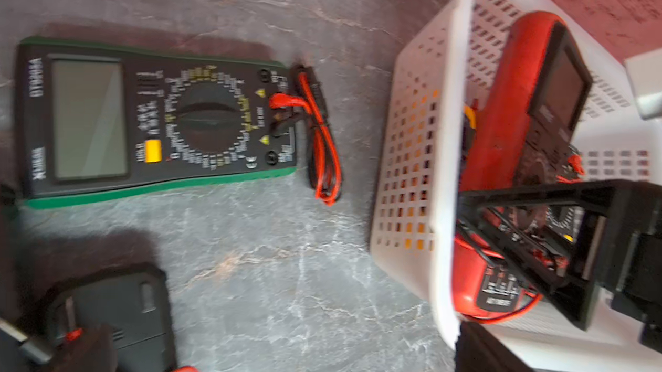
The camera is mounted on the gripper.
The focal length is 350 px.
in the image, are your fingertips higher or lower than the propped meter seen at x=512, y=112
The fingertips are lower in the image.
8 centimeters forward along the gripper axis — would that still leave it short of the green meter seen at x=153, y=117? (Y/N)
Y.
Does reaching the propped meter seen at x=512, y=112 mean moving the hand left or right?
Compared with the jaws, the propped meter seen at x=512, y=112 is off to the right.
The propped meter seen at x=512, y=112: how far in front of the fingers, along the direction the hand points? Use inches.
The fingertips would draw level with the propped meter seen at x=512, y=112 after a forward move of 5.6 inches.
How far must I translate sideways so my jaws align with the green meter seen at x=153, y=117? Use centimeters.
The side offset from the fingertips to the green meter seen at x=153, y=117 works out to 7.7 centimeters to the left.
